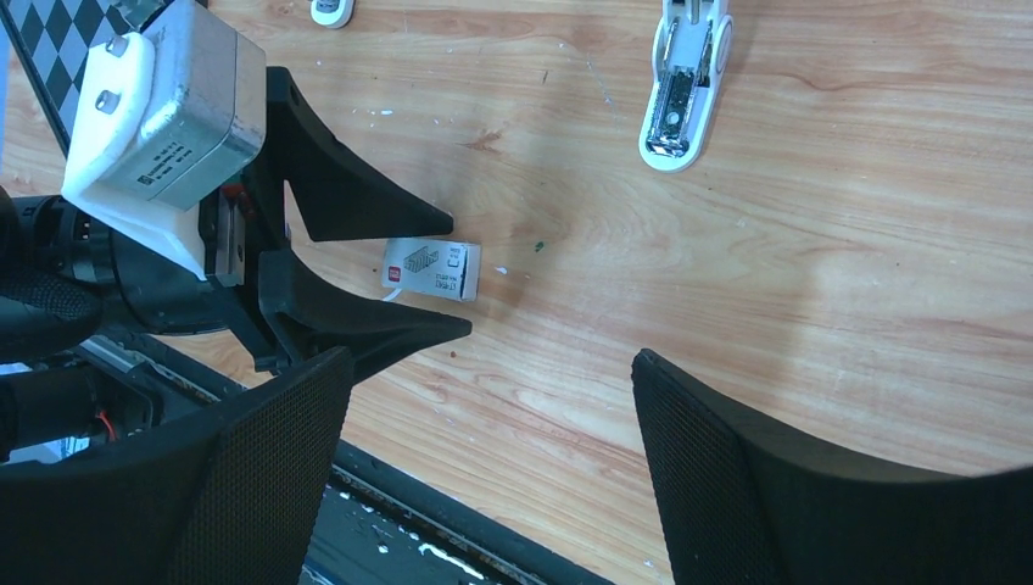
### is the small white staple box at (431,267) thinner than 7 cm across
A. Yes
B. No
A

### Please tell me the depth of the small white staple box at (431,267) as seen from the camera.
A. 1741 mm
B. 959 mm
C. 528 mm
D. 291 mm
D

